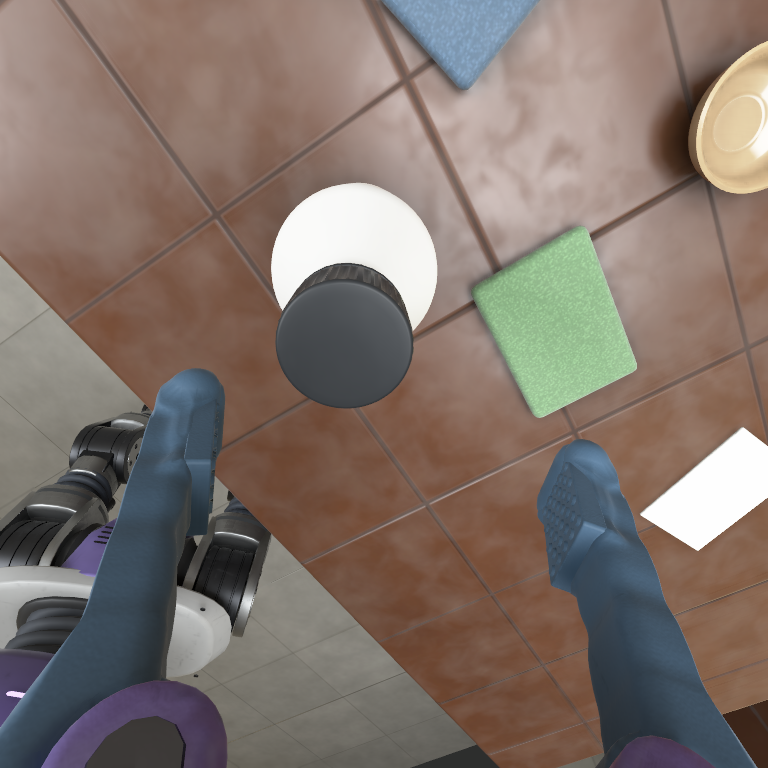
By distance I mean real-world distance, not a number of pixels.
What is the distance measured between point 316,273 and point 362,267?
0.041ft

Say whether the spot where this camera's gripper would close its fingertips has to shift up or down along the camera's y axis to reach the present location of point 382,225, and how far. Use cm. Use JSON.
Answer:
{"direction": "up", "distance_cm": 7.5}

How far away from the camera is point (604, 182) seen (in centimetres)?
29.2

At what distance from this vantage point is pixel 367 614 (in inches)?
18.59

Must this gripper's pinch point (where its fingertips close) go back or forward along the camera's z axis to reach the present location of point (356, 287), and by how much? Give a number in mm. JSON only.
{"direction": "back", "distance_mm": 37}

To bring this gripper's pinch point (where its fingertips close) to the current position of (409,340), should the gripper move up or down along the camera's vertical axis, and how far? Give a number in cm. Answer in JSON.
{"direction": "up", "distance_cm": 2.9}

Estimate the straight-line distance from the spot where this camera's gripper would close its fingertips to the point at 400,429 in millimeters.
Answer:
238

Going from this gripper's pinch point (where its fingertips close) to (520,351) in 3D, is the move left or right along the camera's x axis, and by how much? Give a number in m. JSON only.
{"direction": "right", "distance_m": 0.103}

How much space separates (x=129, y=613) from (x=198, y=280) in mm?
291

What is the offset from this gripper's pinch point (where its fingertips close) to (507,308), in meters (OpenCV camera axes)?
(0.089, -0.074, 0.181)

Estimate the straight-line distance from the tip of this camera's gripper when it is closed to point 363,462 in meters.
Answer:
0.256

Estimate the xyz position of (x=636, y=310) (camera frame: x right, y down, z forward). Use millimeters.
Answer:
(196, -57, 332)

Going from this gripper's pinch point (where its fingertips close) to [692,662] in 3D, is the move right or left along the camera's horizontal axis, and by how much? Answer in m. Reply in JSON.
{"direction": "right", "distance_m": 0.050}

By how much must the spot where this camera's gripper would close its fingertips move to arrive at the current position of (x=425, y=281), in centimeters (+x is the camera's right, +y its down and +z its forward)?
(1.4, -5.8, 3.2)

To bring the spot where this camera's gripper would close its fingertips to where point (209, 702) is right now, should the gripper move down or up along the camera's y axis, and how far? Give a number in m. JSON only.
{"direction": "down", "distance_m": 0.019}

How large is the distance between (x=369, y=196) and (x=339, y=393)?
9.0 cm

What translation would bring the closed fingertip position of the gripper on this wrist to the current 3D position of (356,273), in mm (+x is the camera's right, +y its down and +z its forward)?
(-9, -46, -30)

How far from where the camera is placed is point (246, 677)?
1936 millimetres

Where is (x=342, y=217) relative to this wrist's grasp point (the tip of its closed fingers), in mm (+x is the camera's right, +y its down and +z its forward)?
(-17, -77, 15)

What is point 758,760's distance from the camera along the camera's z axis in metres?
0.936
